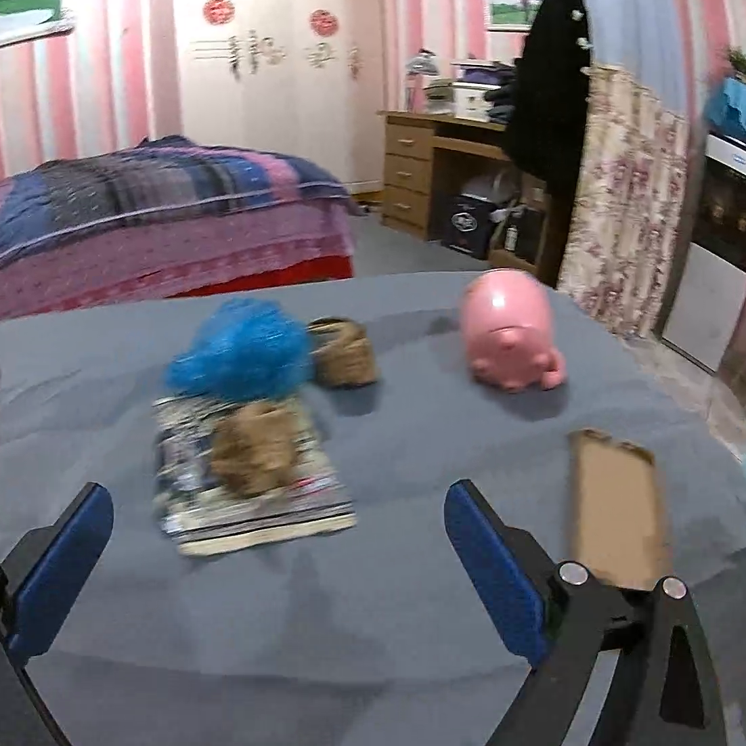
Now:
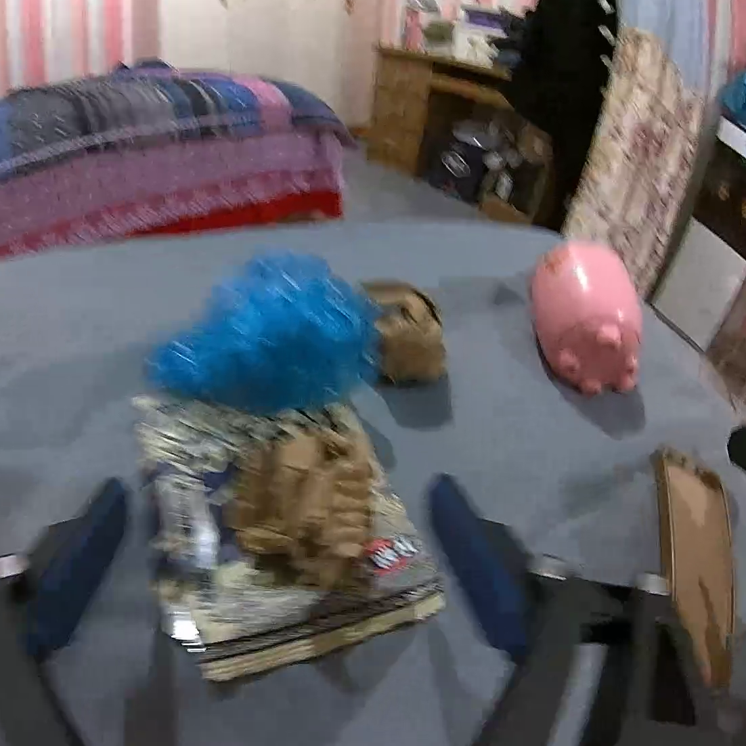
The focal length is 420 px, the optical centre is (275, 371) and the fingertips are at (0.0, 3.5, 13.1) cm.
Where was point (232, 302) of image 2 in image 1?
[209, 329]
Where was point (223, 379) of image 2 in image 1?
[206, 378]
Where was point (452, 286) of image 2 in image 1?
[396, 320]
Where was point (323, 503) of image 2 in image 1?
[257, 439]
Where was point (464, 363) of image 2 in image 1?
[396, 373]
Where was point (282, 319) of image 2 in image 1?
[238, 338]
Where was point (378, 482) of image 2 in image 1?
[314, 445]
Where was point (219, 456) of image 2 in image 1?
[208, 428]
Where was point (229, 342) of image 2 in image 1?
[208, 353]
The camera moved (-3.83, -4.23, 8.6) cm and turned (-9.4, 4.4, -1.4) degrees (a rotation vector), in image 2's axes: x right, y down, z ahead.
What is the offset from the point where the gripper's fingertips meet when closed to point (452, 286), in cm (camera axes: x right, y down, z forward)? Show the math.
Match in image 1: (396, 320)
Lens distortion: too large to triangulate
Estimated depth ≈ 26.4 cm
Right of the camera ≈ 12.1 cm
Down from the camera ≈ -5.8 cm
Offset = (right, down, depth) - fingertips = (12.1, -5.8, 26.4) - (0.0, 3.5, 13.1) = (12.1, -9.3, 13.3) cm
Between the fingers? no
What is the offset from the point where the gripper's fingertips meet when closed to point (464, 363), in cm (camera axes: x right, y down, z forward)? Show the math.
Match in image 1: (396, 373)
Lens distortion: too large to triangulate
Estimated depth ≈ 21.9 cm
Right of the camera ≈ 10.6 cm
Down from the camera ≈ -0.5 cm
Offset = (right, down, depth) - fingertips = (10.6, -0.5, 21.9) - (0.0, 3.5, 13.1) = (10.6, -4.0, 8.8) cm
Between the fingers? no
